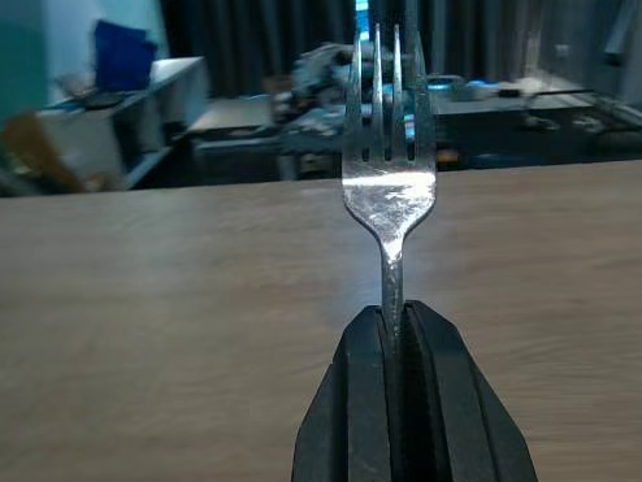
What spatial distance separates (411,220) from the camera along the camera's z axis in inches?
4.80

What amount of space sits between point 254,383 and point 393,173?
189 mm

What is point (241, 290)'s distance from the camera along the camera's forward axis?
0.367 meters

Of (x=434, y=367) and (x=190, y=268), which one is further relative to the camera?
(x=190, y=268)

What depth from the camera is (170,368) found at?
0.299m

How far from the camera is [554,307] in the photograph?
0.318 meters

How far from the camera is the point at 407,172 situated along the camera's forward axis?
129 millimetres

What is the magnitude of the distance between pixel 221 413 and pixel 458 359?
208mm

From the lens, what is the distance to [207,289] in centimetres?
37.1

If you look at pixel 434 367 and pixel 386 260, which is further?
pixel 386 260

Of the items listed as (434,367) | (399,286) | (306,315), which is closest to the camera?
(434,367)

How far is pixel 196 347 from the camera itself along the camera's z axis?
31.5 cm

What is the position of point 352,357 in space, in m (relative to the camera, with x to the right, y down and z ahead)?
(0.005, 0.018, 0.083)

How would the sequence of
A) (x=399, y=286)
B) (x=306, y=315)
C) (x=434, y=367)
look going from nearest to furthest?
(x=434, y=367)
(x=399, y=286)
(x=306, y=315)

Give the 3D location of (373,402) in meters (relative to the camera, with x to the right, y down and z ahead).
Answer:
(0.008, 0.023, 0.074)

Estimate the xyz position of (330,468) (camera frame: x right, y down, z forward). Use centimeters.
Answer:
(0.1, 2.9, 6.8)

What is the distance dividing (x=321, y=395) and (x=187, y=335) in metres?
0.260

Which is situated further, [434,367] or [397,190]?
[397,190]

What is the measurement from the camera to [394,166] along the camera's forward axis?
13.0 cm

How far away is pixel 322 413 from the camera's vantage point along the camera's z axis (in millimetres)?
76
